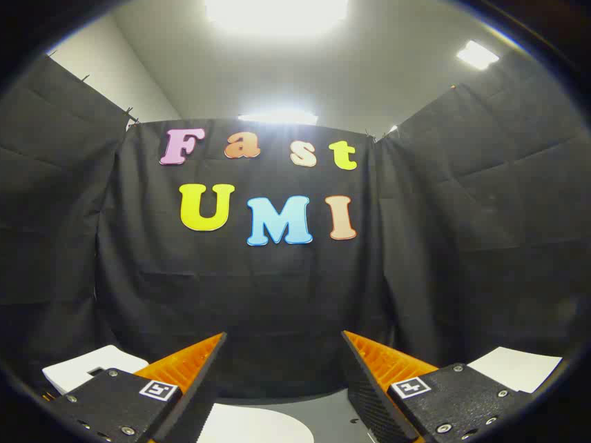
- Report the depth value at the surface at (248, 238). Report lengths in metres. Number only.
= 1.22
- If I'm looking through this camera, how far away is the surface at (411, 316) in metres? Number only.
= 0.90
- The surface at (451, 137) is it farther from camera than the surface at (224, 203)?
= No.
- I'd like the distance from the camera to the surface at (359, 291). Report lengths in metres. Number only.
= 1.21
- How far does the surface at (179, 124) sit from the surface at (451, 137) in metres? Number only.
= 1.74
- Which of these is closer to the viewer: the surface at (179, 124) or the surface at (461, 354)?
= surface at (461, 354)
